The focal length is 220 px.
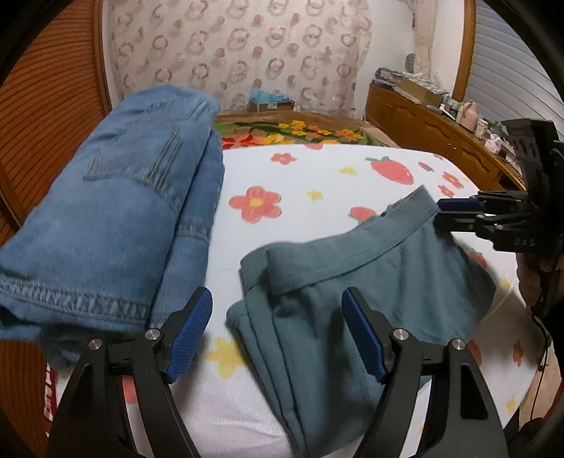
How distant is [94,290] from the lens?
0.07 m

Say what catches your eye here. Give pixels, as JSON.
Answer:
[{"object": "teal pants", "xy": [356, 282]}]

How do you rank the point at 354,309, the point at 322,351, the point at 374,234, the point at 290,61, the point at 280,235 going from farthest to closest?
the point at 290,61, the point at 280,235, the point at 374,234, the point at 322,351, the point at 354,309

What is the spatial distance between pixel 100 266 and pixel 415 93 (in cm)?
199.2

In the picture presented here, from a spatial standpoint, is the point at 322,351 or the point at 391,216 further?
the point at 391,216

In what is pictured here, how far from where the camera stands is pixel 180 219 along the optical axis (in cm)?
15.1

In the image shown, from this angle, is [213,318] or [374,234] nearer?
[213,318]

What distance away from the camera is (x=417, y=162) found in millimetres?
332

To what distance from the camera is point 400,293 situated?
0.461 feet

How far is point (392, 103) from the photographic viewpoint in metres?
1.44

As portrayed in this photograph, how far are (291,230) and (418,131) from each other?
171.9 centimetres

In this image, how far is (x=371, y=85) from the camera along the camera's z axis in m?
1.61

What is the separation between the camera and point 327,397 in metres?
0.10

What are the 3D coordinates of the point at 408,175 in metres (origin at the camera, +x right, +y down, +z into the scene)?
(0.211, -0.098, 0.295)

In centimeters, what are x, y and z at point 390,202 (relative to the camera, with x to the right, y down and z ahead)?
(14.2, -4.3, 24.4)

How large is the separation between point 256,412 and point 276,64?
201.6 cm

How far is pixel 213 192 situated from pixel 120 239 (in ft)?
0.35

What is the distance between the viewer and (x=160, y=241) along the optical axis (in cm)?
11.3
